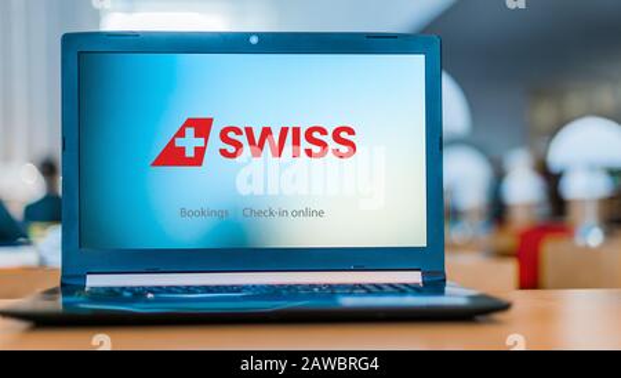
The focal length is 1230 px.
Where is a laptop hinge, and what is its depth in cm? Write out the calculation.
Location: (254, 279)
Edges: (86, 279), (420, 276)
Span in the image = sqrt((420 - 86)^2 + (279 - 276)^2) = 334 px
Physical span: about 33.6 cm
Depth = focal length * physical span / span in the image = 1230 * 33.6 / 334 = 123.7 cm
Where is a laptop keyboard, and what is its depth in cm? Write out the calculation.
Location: (254, 290)
Edges: (86, 293), (420, 287)
Span in the image = sqrt((420 - 86)^2 + (293 - 287)^2) = 334 px
Physical span: about 31.6 cm
Depth = focal length * physical span / span in the image = 1230 * 31.6 / 334 = 116.4 cm
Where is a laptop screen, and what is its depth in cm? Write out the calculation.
Location: (253, 152)
Edges: (82, 152), (424, 152)
Span in the image = 424 - 82 = 342 px
Physical span: about 34.5 cm
Depth = focal length * physical span / span in the image = 1230 * 34.5 / 342 = 124.1 cm
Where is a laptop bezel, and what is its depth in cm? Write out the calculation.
Location: (247, 255)
Edges: (62, 162), (440, 162)
Span in the image = 440 - 62 = 378 px
Physical span: about 38.2 cm
Depth = focal length * physical span / span in the image = 1230 * 38.2 / 378 = 124.3 cm
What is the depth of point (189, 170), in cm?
123.3
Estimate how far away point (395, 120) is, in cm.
125.9
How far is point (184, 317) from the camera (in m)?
1.04
